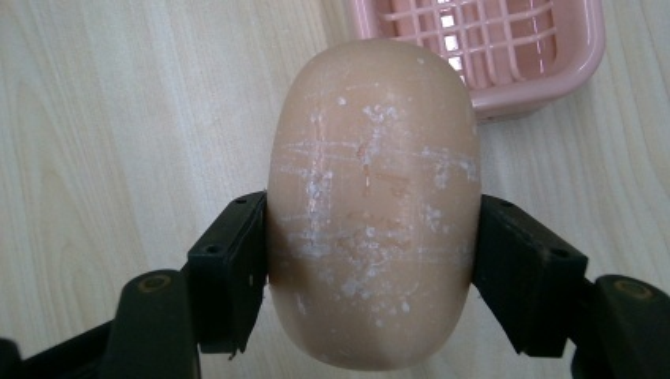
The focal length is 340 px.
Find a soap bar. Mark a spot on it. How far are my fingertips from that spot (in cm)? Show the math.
Where the fingertips would meet: pixel (361, 209), depth ≈ 11.2 cm
Soap bar: pixel (373, 185), depth ≈ 7.3 cm
Forward = object depth - fingertip depth = 7.3 - 11.2 = -3.9 cm
Right of the fingertips ≈ -0.1 cm
Down from the fingertips ≈ -0.7 cm
Distance = √(forward² + right² + down²) = √((-3.9)² + (-0.1)² + (-0.7)²) = 4.0 cm
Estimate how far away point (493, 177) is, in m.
0.154
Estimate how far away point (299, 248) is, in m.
0.078
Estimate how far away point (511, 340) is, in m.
0.075
